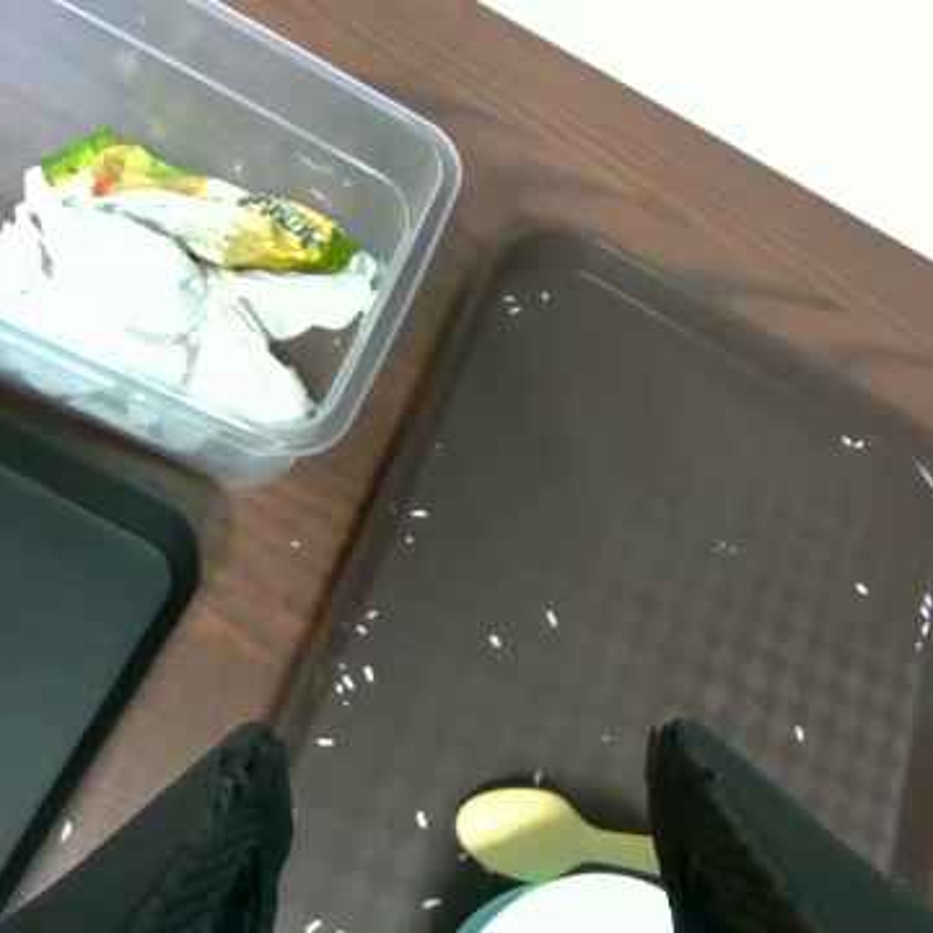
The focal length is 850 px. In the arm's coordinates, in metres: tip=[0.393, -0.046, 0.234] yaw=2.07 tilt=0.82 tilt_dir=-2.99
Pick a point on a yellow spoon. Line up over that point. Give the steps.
Yellow spoon: pixel (527, 838)
Spot straight below the gripper: (236, 737)
Error right in the picture ≈ 0.115 m
Error up in the picture ≈ -0.038 m
Picture right, in the arm's axes = (cos(yaw), sin(yaw)) = (cos(2.07), sin(2.07)) = (-0.479, 0.878)
Picture up, in the arm's axes = (-sin(yaw), cos(yaw)) = (-0.878, -0.479)
Move = error right * picture right + error up * picture up = 0.115 * (-0.479, 0.878) + (-0.038) * (-0.878, -0.479) = (-0.022, 0.119) m
New position = tip + move = (0.393, -0.046) + (-0.022, 0.119) = (0.371, 0.073) m
Length of the move = sqrt((-0.022)^2 + 0.119^2) = 0.121 m
Already lined up (within 0.02 m)? 0.121 >= 0.02, so no
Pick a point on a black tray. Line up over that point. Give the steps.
Black tray: pixel (672, 540)
Spot straight below the gripper: (236, 737)
Error right in the picture ≈ 0.188 m
Error up in the picture ≈ 0.089 m
Picture right, in the arm's axes = (cos(yaw), sin(yaw)) = (cos(2.07), sin(2.07)) = (-0.479, 0.878)
Picture up, in the arm's axes = (-sin(yaw), cos(yaw)) = (-0.878, -0.479)
Move = error right * picture right + error up * picture up = 0.188 * (-0.479, 0.878) + 0.089 * (-0.878, -0.479) = (-0.168, 0.122) m
New position = tip + move = (0.393, -0.046) + (-0.168, 0.122) = (0.225, 0.076) m
Length of the move = sqrt((-0.168)^2 + 0.122^2) = 0.208 m
Already lined up (within 0.02 m)? 0.208 >= 0.02, so no
